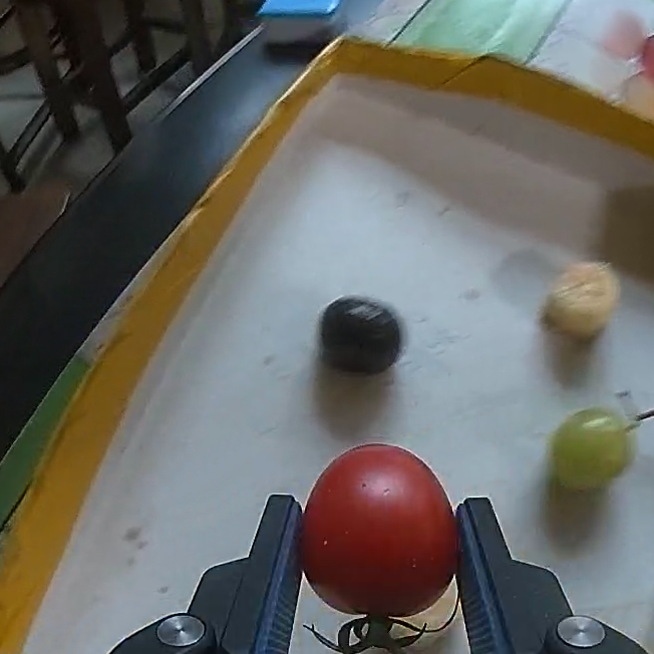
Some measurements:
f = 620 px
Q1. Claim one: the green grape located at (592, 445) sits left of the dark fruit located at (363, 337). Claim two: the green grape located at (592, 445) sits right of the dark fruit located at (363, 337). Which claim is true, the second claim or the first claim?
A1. The second claim

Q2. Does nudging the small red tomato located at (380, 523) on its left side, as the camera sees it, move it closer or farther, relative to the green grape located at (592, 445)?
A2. Closer

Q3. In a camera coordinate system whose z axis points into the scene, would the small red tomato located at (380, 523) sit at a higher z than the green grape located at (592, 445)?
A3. No

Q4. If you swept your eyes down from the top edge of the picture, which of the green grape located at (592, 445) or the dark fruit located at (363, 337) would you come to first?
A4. The dark fruit

